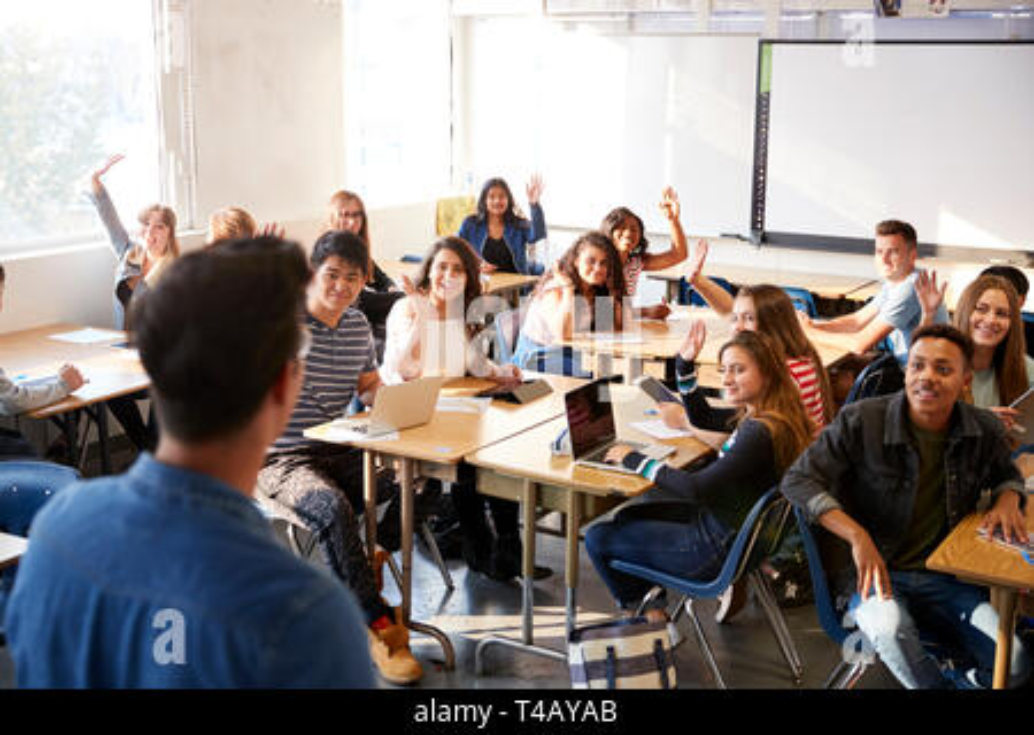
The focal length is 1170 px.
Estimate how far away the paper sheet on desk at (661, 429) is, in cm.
435.2
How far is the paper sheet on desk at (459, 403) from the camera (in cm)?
464.8
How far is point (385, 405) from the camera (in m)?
4.238
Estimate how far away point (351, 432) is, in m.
4.201
